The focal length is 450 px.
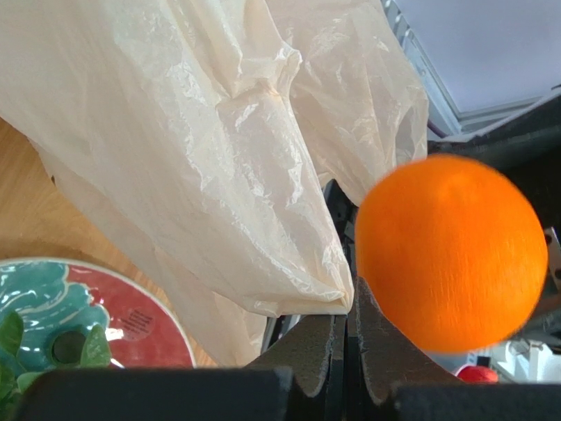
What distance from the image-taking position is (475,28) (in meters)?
0.648

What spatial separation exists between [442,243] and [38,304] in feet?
0.825

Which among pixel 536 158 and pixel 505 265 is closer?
pixel 505 265

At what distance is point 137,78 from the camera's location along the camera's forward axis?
0.105 m

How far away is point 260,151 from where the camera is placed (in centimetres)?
11.2

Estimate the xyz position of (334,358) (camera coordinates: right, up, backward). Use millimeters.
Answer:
(10, -28, -84)

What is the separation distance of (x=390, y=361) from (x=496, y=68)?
74.5 cm

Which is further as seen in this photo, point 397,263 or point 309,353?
point 397,263

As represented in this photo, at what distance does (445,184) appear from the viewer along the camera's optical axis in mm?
145

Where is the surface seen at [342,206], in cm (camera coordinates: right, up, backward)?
(6.3, 0.4, -45.2)

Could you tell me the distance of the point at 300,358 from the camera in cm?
8.3

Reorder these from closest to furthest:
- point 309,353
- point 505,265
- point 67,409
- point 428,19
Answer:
point 67,409, point 309,353, point 505,265, point 428,19

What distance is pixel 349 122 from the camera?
0.197 m

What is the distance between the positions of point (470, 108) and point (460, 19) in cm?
19.7

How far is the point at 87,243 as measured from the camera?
0.330m

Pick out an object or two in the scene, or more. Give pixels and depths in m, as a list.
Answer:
- orange (452, 252): 0.136 m
- bag (181, 132): 0.106 m

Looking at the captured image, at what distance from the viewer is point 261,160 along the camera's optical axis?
0.112 metres

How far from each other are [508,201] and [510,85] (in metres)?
0.683
